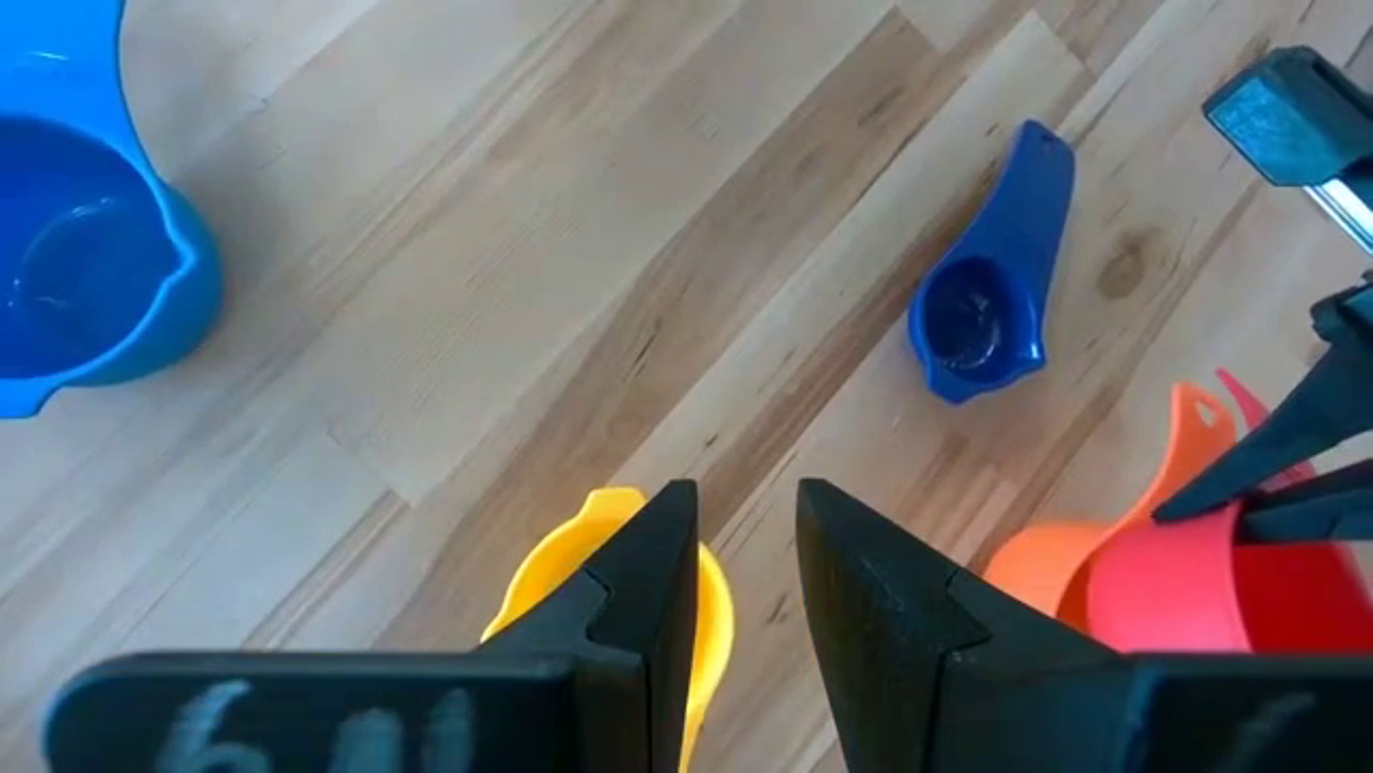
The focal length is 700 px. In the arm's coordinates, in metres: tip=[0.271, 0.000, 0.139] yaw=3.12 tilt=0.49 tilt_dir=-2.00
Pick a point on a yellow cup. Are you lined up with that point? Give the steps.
Yellow cup: pixel (603, 505)
Where the gripper would land: (634, 485)
Error right in the image ~ -0.015 m
Error up in the image ~ -0.005 m
Image right, in the arm's axes = (cos(yaw), sin(yaw)) = (cos(3.12), sin(3.12)) = (-1.000, 0.022)
Image up, in the arm's axes = (-sin(yaw), cos(yaw)) = (-0.022, -1.000)
Move = error right * image right + error up * image up = -0.015 * (-1.000, 0.022) + (-0.005) * (-0.022, -1.000) = (0.015, 0.005) m
Target = tip + move = (0.271, 0.000) + (0.015, 0.005) = (0.286, 0.005) m
Distance to move = sqrt(0.015**2 + 0.005**2) = 0.016 m
Lined up (within 0.02 m)? 0.016 < 0.02, so yes
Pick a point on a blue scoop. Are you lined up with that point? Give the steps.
Blue scoop: pixel (108, 245)
Where the gripper would land: (634, 485)
Error right in the image ~ -0.175 m
Error up in the image ~ 0.079 m
Image right, in the arm's axes = (cos(yaw), sin(yaw)) = (cos(3.12), sin(3.12)) = (-1.000, 0.022)
Image up, in the arm's axes = (-sin(yaw), cos(yaw)) = (-0.022, -1.000)
Move = error right * image right + error up * image up = -0.175 * (-1.000, 0.022) + 0.079 * (-0.022, -1.000) = (0.173, -0.083) m
Target = tip + move = (0.271, 0.000) + (0.173, -0.083) = (0.444, -0.083) m
Distance to move = sqrt(0.173**2 + (-0.083)**2) = 0.192 m
Lined up (within 0.02 m)? 0.192 >= 0.02, so no
